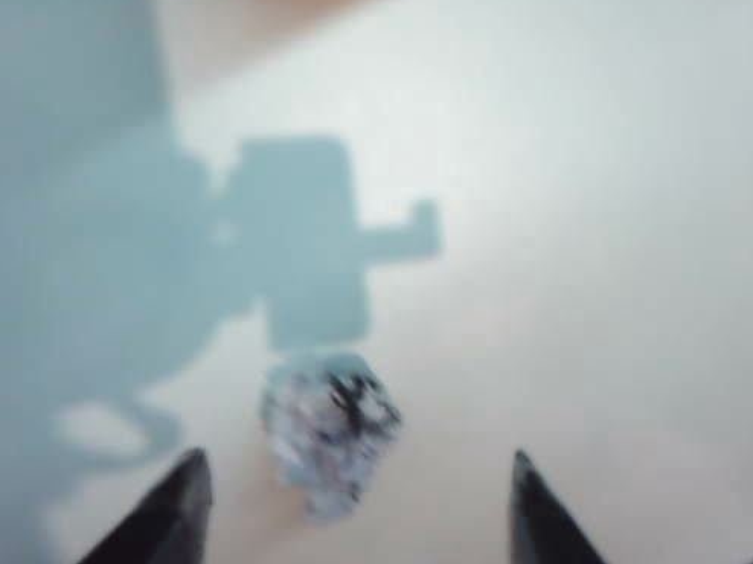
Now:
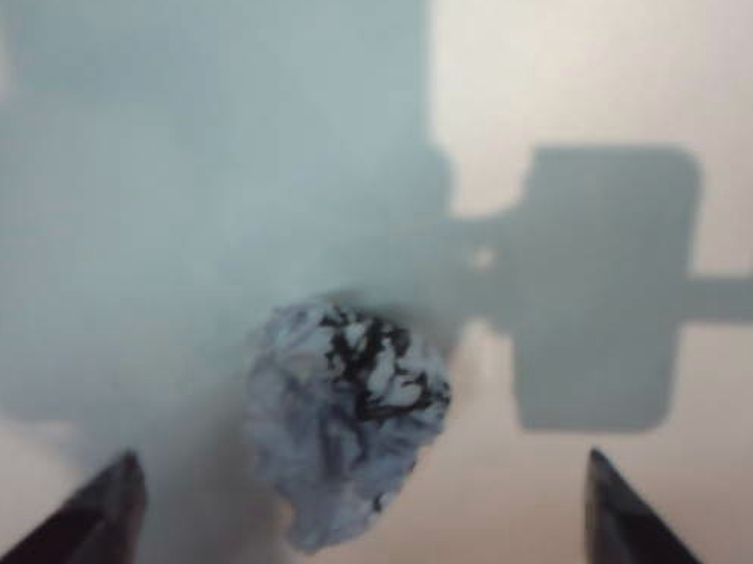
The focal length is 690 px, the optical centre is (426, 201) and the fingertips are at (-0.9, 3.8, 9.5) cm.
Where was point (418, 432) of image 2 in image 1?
[386, 442]
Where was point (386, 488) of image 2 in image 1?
[363, 484]
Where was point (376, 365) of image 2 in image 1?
[365, 397]
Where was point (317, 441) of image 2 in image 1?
[321, 456]
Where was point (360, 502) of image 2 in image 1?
[347, 495]
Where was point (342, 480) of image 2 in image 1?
[336, 481]
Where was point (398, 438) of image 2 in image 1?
[371, 448]
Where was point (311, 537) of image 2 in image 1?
[318, 521]
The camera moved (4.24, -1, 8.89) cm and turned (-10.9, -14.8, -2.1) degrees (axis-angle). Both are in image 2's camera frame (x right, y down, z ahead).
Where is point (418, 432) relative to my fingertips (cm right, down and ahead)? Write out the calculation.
Same point in image 1: (386, 442)
Lens distortion: small
With the camera's turn undone = (386, 442) rotated by (10.9, 14.8, 2.1) degrees = (558, 306)
Shift in x = 558 − 418 = 140 px
Pixels from centre = 558 − 426 = 132 px
Depth = (focal length × move right − pixels from centre × move ahead) ÷ shift = (690 × 4.24 − 132 × 8.89) ÷ 140 = (2925.6 − 1173.48) ÷ 140 = 1752.12 ÷ 140 = 12.5 cm
Right of the camera = (x − centre x) × depth ÷ focal length = (418 − 426) × 12.5 ÷ 690 = -0.1 cm
Down from the camera = (y − centre y) × depth ÷ focal length = (432 − 201) × 12.5 ÷ 690 = 4.2 cm
Offset = (right, down, depth) − fingertips = (-0.1, 4.2, 12.5) − (-0.9, 3.8, 9.5) = (0.8, 0.4, 3.0) cm
Would the fingertips close on that exact spot? no
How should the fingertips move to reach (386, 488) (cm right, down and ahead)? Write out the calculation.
Same point in image 1: (363, 484)
Lens distortion: small
With the camera's turn undone = (363, 484) rotated by (10.9, 14.8, 2.1) degrees = (534, 342)
Shift in x = 534 − 386 = 148 px
Pixels from centre = 534 − 426 = 108 px
Depth = (focal length × move right − pixels from centre × move ahead) ÷ shift = (690 × 4.24 − 108 × 8.89) ÷ 148 = (2925.6 − 960.12) ÷ 148 = 1965.48 ÷ 148 = 13.3 cm
Right of the camera = (x − centre x) × depth ÷ focal length = (386 − 426) × 13.3 ÷ 690 = -0.8 cm
Down from the camera = (y − centre y) × depth ÷ focal length = (488 − 201) × 13.3 ÷ 690 = 5.5 cm
Offset = (right, down, depth) − fingertips = (-0.8, 5.5, 13.3) − (-0.9, 3.8, 9.5) = (0.1, 1.7, 3.8) cm
Would the fingertips close on that exact spot? no
